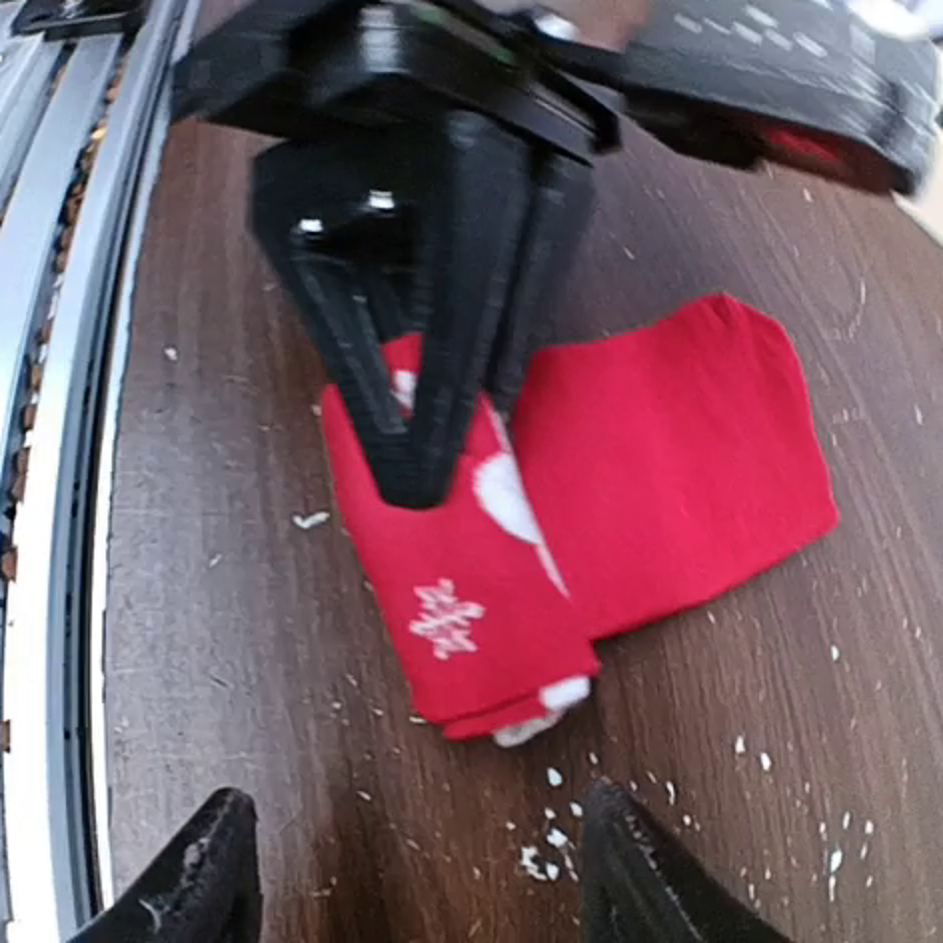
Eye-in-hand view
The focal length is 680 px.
Left or right of the gripper: the red sock at column 674, row 472? Tell me briefly. Right, as far as I can tell.
lateral/vertical alignment correction for the white snowflake at column 444, row 622
Answer in a sentence. Go 0.5cm to the right and 0.5cm up.
How far should the fingers shift up or down, in the wrist frame, to be in line with the red sock at column 674, row 472? Answer in a sentence. You need 1.3cm up.
How far forward along the gripper's axis does the red sock at column 674, row 472 sit relative to the gripper's fingertips? Tell me briefly. 9.8cm in the pointing direction.
